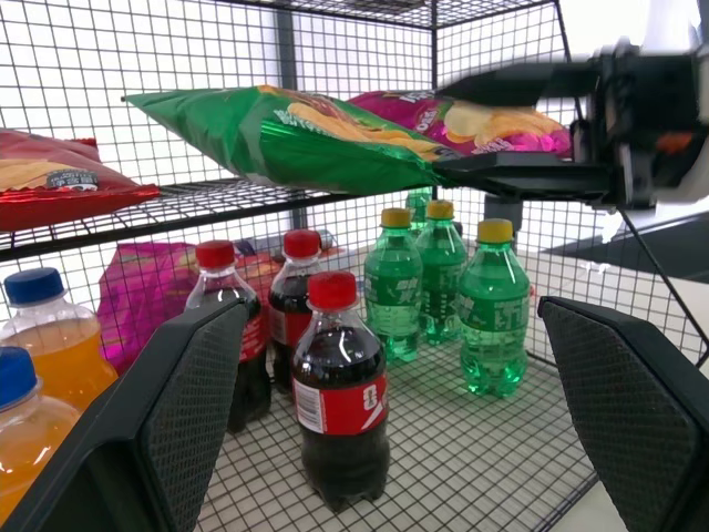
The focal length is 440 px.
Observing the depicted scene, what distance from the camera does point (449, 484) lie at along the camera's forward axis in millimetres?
303

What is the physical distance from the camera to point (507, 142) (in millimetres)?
293

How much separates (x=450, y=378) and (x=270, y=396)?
0.173 meters

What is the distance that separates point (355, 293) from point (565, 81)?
157mm

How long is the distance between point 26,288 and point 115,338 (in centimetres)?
17.2

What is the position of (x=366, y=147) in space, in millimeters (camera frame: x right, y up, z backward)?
(6, 54, -193)

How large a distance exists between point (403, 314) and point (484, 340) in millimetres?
84

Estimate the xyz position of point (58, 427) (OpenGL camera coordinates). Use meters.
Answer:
(-0.129, -0.069, -0.187)

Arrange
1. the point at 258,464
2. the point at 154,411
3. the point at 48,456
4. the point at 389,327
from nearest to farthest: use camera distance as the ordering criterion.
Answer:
the point at 154,411 < the point at 48,456 < the point at 258,464 < the point at 389,327

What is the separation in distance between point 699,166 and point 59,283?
0.361 m

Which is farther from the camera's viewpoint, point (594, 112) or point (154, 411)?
point (594, 112)

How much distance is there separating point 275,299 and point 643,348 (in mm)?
313

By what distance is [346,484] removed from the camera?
277mm

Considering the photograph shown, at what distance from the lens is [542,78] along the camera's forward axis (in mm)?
195

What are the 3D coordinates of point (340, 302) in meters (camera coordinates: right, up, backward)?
(-0.007, -0.020, -0.261)

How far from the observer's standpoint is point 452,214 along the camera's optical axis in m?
0.472

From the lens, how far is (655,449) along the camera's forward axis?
0.065 metres

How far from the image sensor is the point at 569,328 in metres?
0.092

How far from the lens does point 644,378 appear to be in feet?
0.221

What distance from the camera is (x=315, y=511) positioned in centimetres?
28.6

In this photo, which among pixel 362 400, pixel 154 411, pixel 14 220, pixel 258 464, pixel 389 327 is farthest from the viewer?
pixel 389 327

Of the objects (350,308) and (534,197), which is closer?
(534,197)
